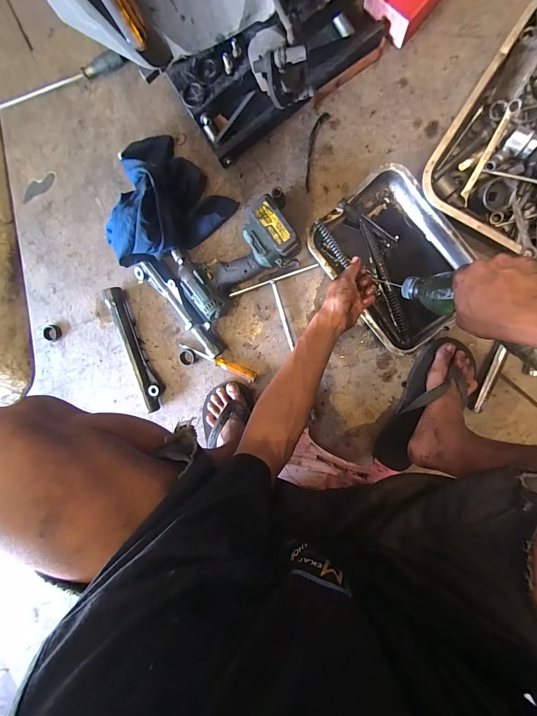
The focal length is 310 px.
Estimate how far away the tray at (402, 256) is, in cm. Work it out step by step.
Edge pixels: (347, 199), (447, 326)
Physical size across the view ≈ 30.3 cm
Size in the image = √((447 − 347)² + (326 − 199)²) = 162 px
Distance from the camera = focal length × physical size ÷ size in the image = 310 × 30.3 ÷ 162 = 58.0 cm
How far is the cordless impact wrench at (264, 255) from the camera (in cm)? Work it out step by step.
Edge pixels: (183, 291), (290, 225)
Physical size across the view ≈ 24.9 cm
Size in the image = √((290 − 183)² + (291 − 225)²) = 126 px
Distance from the camera = focal length × physical size ÷ size in the image = 310 × 24.9 ÷ 126 = 61.3 cm
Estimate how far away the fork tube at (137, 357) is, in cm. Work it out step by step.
Edge pixels: (112, 287), (160, 407)
Physical size across the view ≈ 28.9 cm
Size in the image = √((160 − 112)² + (407 − 287)²) = 129 px
Distance from the camera = focal length × physical size ÷ size in the image = 310 × 28.9 ÷ 129 = 69.4 cm
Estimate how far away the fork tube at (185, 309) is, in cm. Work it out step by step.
Edge pixels: (143, 261), (218, 357)
Physical size across the view ≈ 26.0 cm
Size in the image = √((218 − 143)² + (357 − 261)²) = 122 px
Distance from the camera = focal length × physical size ÷ size in the image = 310 × 26.0 ÷ 122 = 66.1 cm
